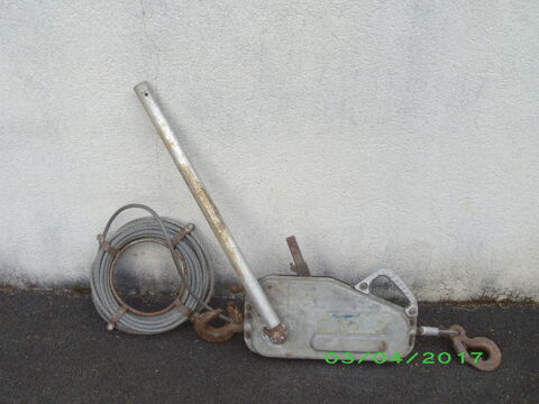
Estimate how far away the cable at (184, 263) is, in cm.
150.5
